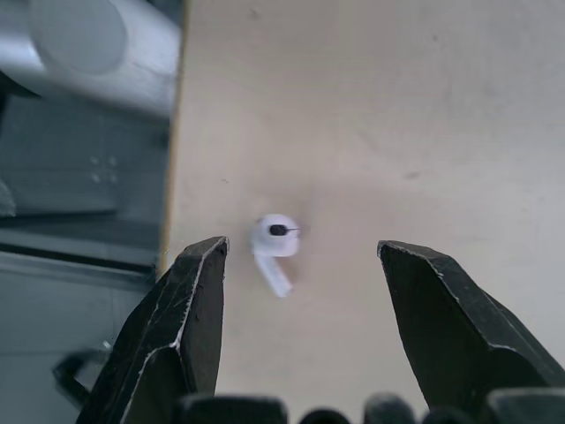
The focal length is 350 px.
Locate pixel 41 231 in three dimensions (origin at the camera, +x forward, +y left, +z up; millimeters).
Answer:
(818, 579, -45)

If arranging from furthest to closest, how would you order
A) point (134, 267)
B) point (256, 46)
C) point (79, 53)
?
point (134, 267), point (79, 53), point (256, 46)

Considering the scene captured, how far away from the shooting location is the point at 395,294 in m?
0.10

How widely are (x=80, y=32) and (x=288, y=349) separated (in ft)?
0.76

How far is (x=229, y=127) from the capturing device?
11.2cm

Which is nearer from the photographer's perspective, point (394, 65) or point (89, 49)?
point (394, 65)

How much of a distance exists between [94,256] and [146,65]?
0.73 metres

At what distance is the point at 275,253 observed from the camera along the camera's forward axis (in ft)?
0.38

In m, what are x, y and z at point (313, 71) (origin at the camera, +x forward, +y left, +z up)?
(0.112, -0.010, 0.046)

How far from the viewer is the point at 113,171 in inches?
32.13

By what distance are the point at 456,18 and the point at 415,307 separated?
0.313ft

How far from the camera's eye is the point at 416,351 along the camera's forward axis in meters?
0.08

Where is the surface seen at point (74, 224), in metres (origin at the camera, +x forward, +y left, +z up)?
(0.824, 0.504, -0.028)

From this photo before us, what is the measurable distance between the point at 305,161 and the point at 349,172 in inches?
0.61

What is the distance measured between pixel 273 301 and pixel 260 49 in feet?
0.27

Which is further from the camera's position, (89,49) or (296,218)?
(89,49)

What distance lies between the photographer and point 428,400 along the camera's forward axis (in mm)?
75

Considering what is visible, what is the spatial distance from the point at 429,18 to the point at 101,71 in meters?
0.21

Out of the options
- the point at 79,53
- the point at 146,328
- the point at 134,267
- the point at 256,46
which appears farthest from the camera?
the point at 134,267

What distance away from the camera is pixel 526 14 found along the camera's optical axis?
114 mm

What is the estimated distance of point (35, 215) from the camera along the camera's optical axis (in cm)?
81.2

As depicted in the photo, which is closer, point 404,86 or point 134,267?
point 404,86

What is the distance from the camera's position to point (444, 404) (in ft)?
0.23
